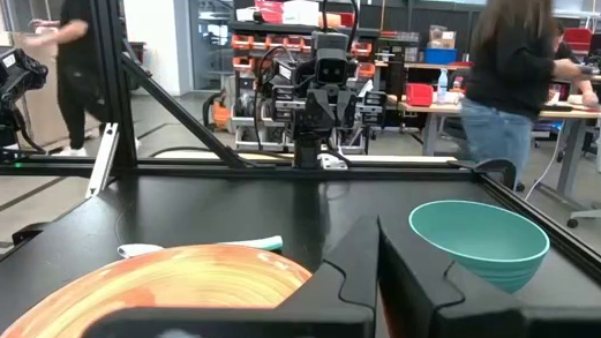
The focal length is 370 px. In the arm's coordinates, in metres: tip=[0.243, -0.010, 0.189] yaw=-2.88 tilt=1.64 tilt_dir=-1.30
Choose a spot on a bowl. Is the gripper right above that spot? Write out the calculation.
Bowl: pixel (496, 243)
Going straight down, the gripper lands: below the image
Offset right in the image ~ 0.192 m
Offset up in the image ~ 0.319 m
Image right, in the arm's axes = (cos(yaw), sin(yaw)) = (cos(-2.88), sin(-2.88)) = (-0.966, -0.259)
Image up, in the arm's axes = (-sin(yaw), cos(yaw)) = (0.259, -0.966)
Move = offset right * image right + offset up * image up = 0.192 * (-0.966, -0.259) + 0.319 * (0.259, -0.966) = (-0.103, -0.358) m
New position = tip + move = (0.243, -0.010) + (-0.103, -0.358) = (0.140, -0.368) m
Distance to move = sqrt((-0.103)**2 + (-0.358)**2) = 0.373 m
Lined up (within 0.02 m)? 0.373 >= 0.02, so no
